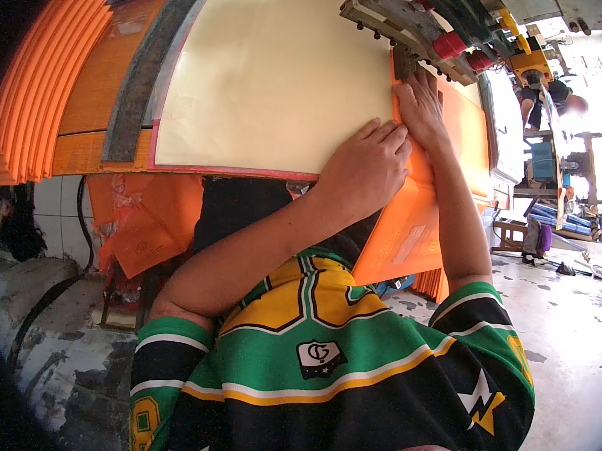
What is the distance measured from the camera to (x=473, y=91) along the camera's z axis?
41.6 cm

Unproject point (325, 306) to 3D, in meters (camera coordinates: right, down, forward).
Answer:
(0.032, 0.110, 0.300)

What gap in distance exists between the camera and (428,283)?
899 mm

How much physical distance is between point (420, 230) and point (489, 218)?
251.9cm

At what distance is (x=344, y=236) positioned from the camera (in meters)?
0.43

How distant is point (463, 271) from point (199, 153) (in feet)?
1.36

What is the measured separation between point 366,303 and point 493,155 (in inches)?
19.95

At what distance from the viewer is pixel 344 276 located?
0.37 meters

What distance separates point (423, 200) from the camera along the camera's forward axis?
0.34 metres

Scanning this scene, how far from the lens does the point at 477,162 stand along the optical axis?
0.41 meters

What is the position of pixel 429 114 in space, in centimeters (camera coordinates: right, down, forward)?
(18.7, -16.6, 27.6)

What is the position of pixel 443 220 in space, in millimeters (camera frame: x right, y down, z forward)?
(235, -7, 333)

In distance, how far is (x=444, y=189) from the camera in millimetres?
309

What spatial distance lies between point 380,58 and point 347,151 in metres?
0.20

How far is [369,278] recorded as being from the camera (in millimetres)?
436

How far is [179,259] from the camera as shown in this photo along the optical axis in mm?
280
